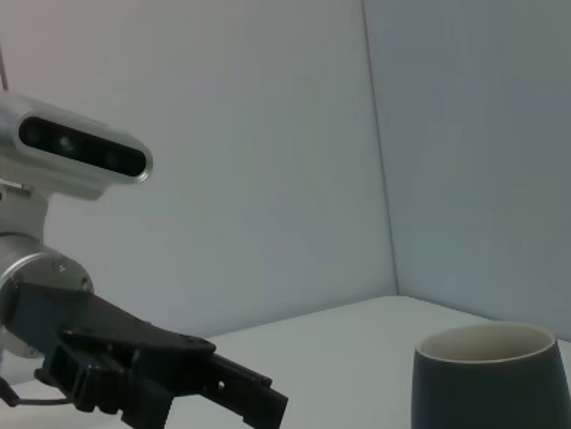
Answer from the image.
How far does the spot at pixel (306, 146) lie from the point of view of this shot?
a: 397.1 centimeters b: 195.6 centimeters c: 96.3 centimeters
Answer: c
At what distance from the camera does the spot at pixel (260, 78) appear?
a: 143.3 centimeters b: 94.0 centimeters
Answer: b
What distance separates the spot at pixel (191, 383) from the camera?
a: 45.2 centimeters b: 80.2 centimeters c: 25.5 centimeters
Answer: a
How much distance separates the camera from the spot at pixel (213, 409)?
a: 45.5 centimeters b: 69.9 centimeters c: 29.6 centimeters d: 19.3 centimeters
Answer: b
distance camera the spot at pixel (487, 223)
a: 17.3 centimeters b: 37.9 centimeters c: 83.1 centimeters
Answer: c
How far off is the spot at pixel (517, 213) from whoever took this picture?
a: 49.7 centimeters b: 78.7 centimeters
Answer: b
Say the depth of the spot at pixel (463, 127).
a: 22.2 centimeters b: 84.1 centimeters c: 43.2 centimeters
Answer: b
